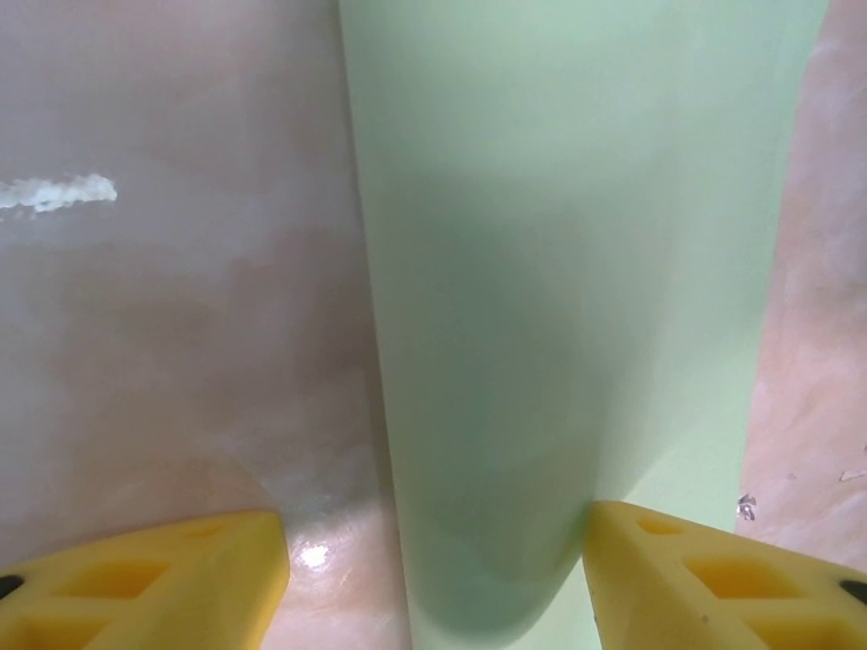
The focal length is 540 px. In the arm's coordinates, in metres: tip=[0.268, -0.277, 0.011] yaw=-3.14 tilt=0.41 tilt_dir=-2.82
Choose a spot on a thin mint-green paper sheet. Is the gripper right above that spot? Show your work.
Thin mint-green paper sheet: pixel (573, 159)
Where the gripper would land: (429, 524)
Offset right in the image: about 0.022 m
Offset up in the image: about 0.061 m
Image right, in the arm's axes = (cos(yaw), sin(yaw)) = (cos(-3.14), sin(-3.14)) = (-1.000, -0.002)
Image up, in the arm's axes = (-sin(yaw), cos(yaw)) = (0.002, -1.000)
Move = offset right * image right + offset up * image up = 0.022 * (-1.000, -0.002) + 0.061 * (0.002, -1.000) = (-0.022, -0.061) m
Goal = tip + move = (0.268, -0.277) + (-0.022, -0.061) = (0.246, -0.338) m
Distance to move = sqrt((-0.022)^2 + (-0.061)^2) = 0.065 m
Lined up (within 0.02 m)? 0.065 >= 0.02, so no
